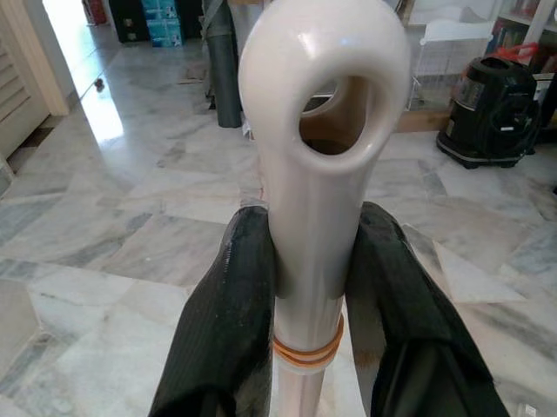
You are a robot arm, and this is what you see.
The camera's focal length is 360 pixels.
i need the depth for the spot at [45, 338]
(Unit: inches) Format: JSON
=> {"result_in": 36.0}
Can you tell how far the spot at [130, 397] is from the camera (inches)? Format: JSON
=> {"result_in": 31.5}
Next: the spot at [491, 261] or the spot at [251, 114], which is closer to the camera? Format: JSON
=> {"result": "spot at [251, 114]"}
Work out how far the spot at [251, 114] is from the spot at [45, 379]. (Unit: inches) Format: JSON
=> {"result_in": 40.8}
Estimate the distance from the camera to the spot at [526, 296]. (Unit: inches) Format: JSON
=> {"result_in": 39.4}
